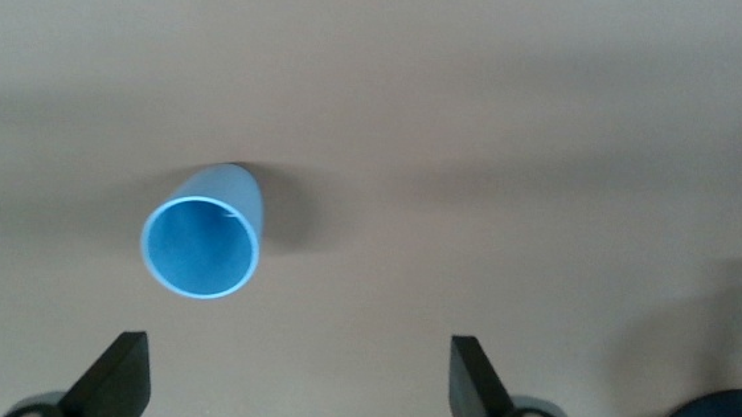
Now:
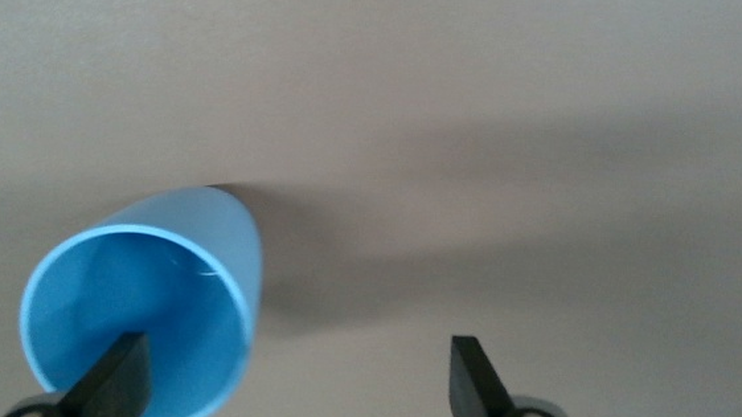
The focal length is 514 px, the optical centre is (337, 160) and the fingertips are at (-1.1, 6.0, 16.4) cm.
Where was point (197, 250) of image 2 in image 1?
[231, 210]
